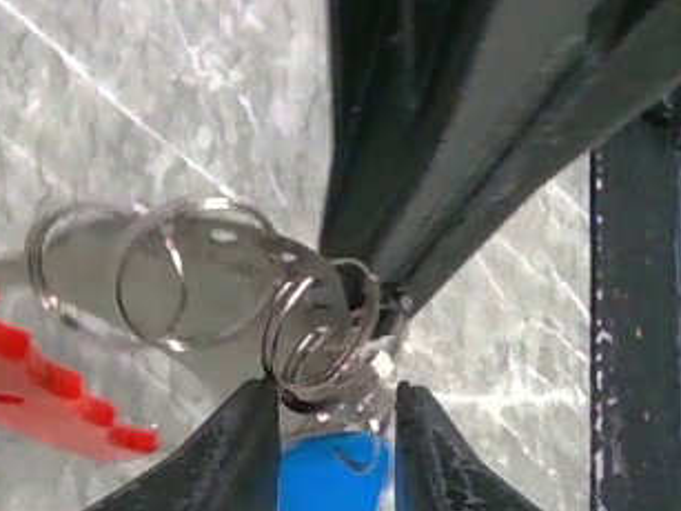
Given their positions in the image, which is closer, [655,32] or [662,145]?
[655,32]

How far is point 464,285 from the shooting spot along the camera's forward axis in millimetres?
411

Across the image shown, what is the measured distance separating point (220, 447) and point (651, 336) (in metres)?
0.397

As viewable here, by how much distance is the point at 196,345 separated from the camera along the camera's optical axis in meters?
0.155

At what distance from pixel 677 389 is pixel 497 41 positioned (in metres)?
0.384

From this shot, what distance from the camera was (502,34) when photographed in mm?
127

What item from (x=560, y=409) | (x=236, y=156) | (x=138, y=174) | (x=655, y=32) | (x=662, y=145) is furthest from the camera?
(x=662, y=145)

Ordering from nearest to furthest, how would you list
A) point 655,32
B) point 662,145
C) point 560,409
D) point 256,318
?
point 655,32
point 256,318
point 560,409
point 662,145

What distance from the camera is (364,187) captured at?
0.515ft

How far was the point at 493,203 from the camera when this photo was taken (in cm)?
14.7

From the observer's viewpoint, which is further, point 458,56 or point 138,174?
point 138,174

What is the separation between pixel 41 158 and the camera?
322mm

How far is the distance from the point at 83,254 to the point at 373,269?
0.045 metres

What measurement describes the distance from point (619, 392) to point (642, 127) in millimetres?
157

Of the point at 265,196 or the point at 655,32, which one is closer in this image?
the point at 655,32

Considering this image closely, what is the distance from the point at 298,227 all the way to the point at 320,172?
2.8 cm

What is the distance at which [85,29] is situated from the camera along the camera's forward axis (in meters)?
0.347

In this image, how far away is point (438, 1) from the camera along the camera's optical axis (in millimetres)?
147

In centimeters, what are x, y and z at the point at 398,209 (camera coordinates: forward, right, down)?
(14.7, 0.9, -0.7)

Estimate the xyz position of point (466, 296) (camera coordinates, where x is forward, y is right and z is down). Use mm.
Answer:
(410, 55, 18)

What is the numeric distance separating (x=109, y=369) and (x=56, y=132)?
0.083 m

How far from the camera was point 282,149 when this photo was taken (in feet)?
1.246

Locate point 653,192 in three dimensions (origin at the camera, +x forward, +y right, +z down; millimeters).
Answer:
(508, 168, -34)
